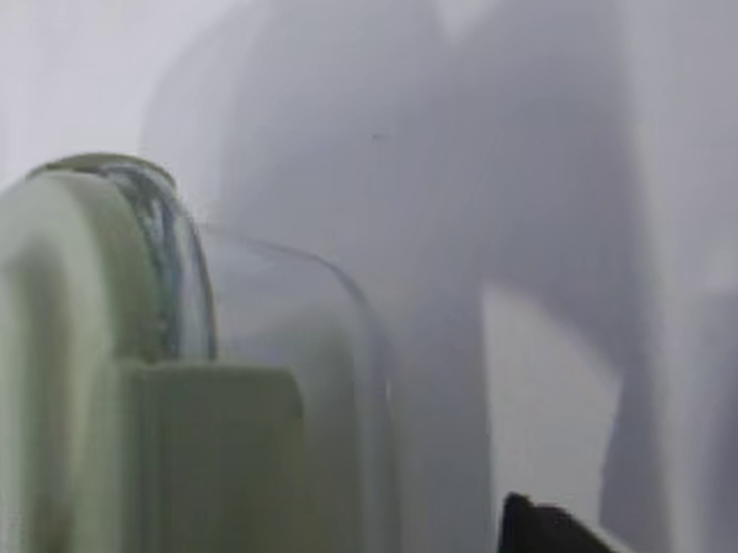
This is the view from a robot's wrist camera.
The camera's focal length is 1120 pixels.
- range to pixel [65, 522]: 136 mm
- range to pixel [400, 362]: 181 mm
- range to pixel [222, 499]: 137 mm
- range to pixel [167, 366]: 136 mm
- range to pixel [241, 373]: 142 mm
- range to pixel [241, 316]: 218 mm
